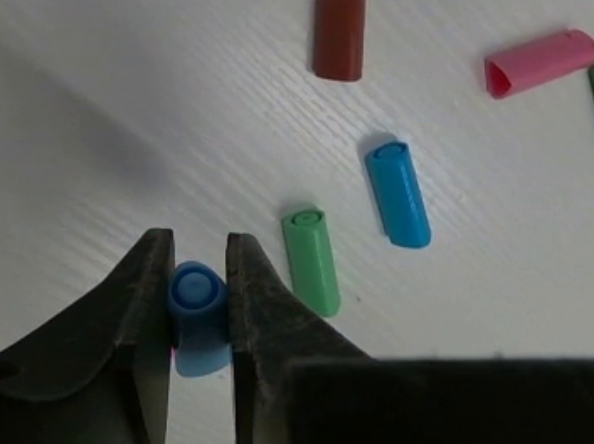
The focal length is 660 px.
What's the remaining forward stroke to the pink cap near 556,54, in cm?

6.1

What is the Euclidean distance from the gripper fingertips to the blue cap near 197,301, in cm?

3.1

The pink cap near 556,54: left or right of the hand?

right

